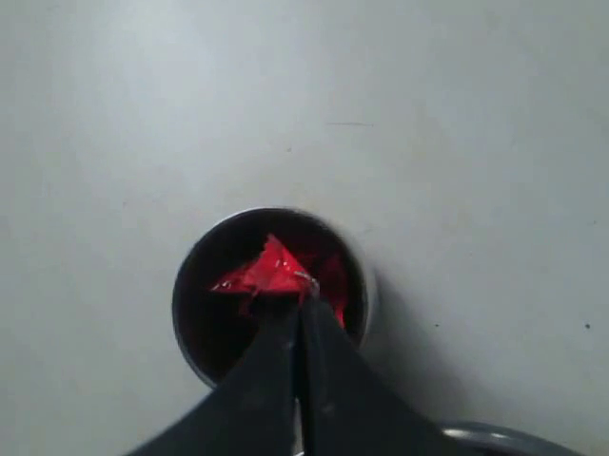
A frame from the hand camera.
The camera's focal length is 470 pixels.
the point at (126, 213) z-depth - 25.0 centimeters
spatial distance the point at (184, 154) to the point at (479, 112) - 15.2 centimeters
the point at (414, 70) distance from lens - 23.9 centimeters
the point at (479, 112) z distance from camera - 23.1 centimeters
3D dist the point at (276, 337) to the point at (558, 374) - 17.2 centimeters
range to the point at (184, 154) - 25.0 centimeters
